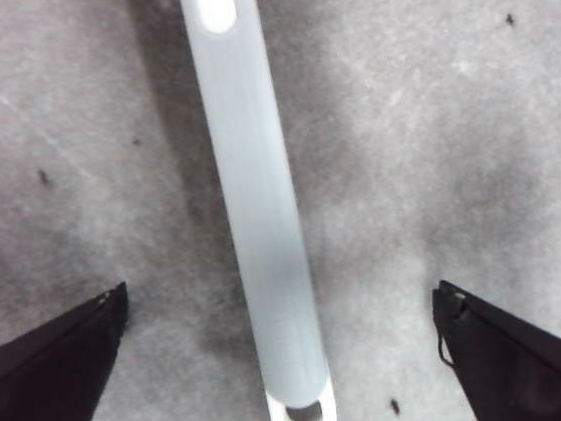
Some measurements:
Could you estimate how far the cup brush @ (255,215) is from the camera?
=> 11.7 cm
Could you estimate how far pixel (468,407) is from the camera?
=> 13.8 cm
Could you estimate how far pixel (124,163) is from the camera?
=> 13.4 cm
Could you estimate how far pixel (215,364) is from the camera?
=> 13.6 cm
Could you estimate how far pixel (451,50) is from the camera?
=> 13.6 cm
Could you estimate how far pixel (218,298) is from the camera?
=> 13.5 cm
